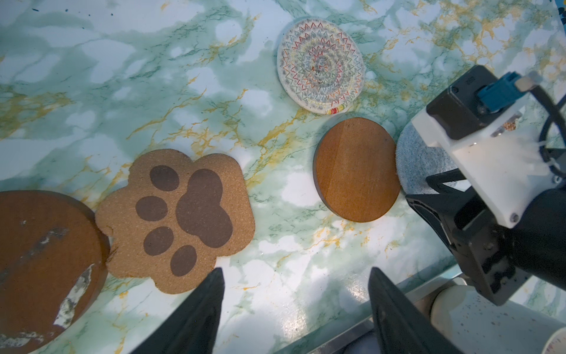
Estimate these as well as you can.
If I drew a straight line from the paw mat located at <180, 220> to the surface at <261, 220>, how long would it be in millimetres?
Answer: roughly 73 mm
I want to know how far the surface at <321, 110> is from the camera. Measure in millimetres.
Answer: Estimated at 221 mm.
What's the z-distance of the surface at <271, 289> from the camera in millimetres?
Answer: Its depth is about 198 mm.
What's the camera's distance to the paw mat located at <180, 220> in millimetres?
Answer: I'd say 180 mm.
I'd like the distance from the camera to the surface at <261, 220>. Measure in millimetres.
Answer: The depth is 200 mm.
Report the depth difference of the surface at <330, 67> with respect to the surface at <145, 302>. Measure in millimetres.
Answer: Roughly 60 mm farther from the camera.
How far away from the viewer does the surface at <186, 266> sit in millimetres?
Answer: That's 178 mm.
